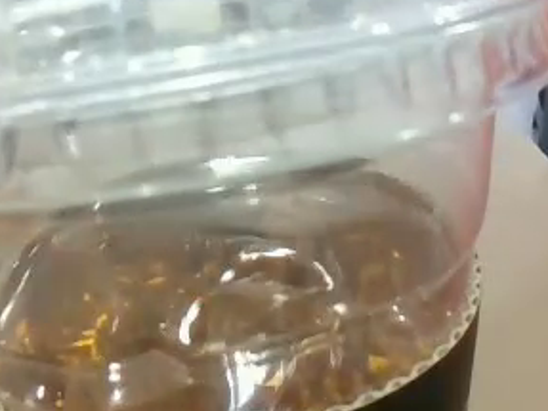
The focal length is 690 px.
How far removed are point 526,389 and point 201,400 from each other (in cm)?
24.7

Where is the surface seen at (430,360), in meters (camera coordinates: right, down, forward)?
(0.017, 0.017, 0.073)

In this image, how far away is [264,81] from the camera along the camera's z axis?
6.0cm

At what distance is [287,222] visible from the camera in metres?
0.067

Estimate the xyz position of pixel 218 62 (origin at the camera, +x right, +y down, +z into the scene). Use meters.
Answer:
(-0.005, -0.012, 0.059)

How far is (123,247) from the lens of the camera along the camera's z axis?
67mm

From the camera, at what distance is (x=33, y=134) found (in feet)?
0.195

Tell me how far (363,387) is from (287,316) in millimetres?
11

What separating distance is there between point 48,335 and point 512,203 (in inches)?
15.02

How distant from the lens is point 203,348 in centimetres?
6.7

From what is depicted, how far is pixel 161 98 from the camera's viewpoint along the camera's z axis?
0.193 ft

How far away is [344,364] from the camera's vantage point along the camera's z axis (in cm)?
6.9

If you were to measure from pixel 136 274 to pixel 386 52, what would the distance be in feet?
0.106

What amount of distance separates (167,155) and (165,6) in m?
0.013

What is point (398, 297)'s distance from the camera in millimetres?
71

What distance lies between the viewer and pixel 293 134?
0.062 meters

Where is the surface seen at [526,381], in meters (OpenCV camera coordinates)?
(0.110, 0.076, 0.281)

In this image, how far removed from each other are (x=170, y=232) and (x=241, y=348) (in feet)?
0.044
